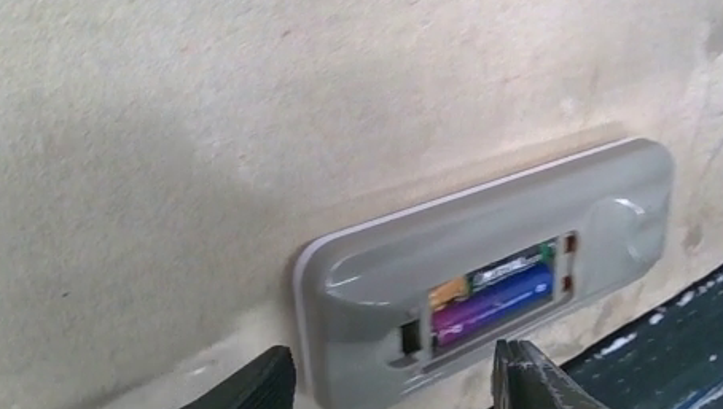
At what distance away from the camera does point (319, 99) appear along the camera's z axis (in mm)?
156

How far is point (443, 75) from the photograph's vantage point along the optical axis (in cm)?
17.3

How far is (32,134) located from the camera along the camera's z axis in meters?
0.127

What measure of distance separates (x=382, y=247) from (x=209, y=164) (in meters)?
0.042

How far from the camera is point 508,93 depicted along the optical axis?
0.613ft

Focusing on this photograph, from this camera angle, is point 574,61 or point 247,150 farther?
point 574,61

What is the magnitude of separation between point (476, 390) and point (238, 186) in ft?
0.370

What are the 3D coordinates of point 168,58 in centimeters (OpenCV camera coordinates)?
(-3.6, -2.8, 13.6)

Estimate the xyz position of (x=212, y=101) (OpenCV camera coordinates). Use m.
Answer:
(-0.029, -0.021, 0.143)

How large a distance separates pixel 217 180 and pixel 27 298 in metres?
0.042

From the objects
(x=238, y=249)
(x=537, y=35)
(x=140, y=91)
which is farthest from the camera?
(x=537, y=35)

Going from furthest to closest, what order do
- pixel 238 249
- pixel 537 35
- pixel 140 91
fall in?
pixel 537 35, pixel 238 249, pixel 140 91

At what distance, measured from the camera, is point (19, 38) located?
122 millimetres

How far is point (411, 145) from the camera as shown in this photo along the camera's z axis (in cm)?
17.3

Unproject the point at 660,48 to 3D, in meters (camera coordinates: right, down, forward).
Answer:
(0.098, -0.051, 0.217)

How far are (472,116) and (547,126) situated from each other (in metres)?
0.030

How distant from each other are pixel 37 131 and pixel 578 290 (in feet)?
0.471

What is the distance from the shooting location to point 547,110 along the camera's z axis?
0.197m

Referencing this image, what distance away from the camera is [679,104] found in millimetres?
233

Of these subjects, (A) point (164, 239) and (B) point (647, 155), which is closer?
(A) point (164, 239)

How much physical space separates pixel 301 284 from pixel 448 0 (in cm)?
7.6

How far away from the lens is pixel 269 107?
15.0 cm

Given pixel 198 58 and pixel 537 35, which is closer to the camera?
pixel 198 58
